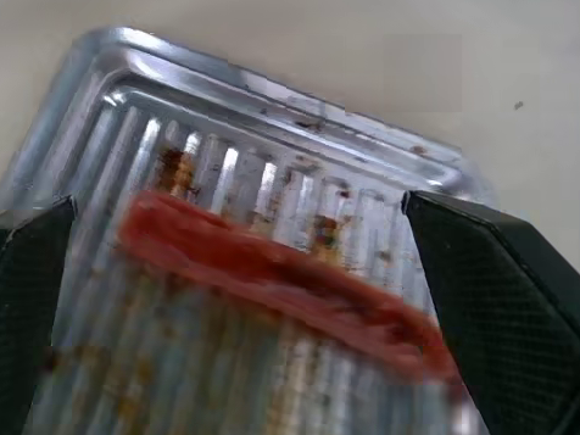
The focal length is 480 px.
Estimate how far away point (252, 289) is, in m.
0.132
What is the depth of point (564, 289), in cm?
6.1
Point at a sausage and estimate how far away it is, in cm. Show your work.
Position in the image: (288, 283)
Edge pixels: (288, 317), (314, 259)
Span in pixels = √((314 − 288)² + (317 − 259)²) = 64 px
Physical span ≈ 1.7 cm
Depth = focal length × physical span / span in pixels = 480 × 1.7 / 64 = 12.8 cm
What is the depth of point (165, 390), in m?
0.121
